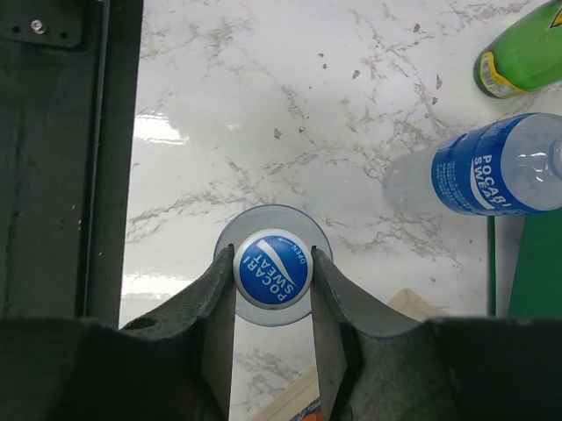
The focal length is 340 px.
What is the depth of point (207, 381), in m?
0.080
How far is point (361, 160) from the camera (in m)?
0.355
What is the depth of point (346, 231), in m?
0.353
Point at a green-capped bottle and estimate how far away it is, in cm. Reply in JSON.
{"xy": [520, 63], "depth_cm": 30.8}
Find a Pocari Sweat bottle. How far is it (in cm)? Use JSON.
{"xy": [500, 168], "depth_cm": 19.7}
